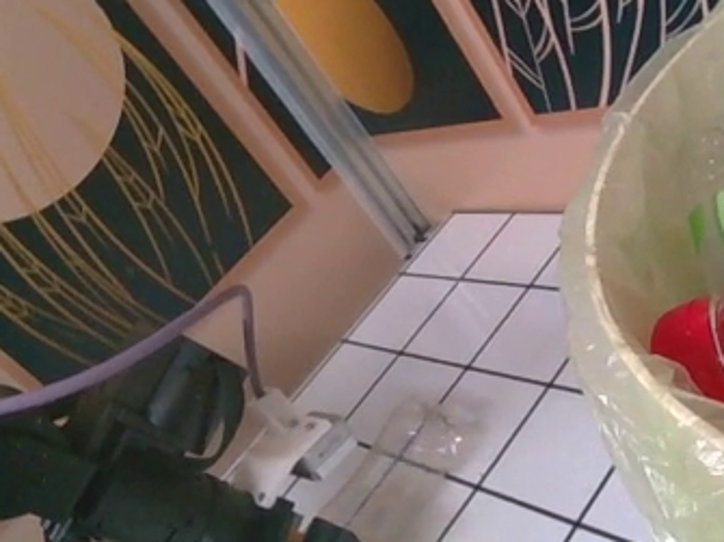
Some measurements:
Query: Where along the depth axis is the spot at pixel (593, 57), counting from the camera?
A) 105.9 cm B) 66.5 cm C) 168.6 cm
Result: B
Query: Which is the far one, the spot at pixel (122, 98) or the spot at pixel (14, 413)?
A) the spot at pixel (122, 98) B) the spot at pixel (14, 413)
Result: A
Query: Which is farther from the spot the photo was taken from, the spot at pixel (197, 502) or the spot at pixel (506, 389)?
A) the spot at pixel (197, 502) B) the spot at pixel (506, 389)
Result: B
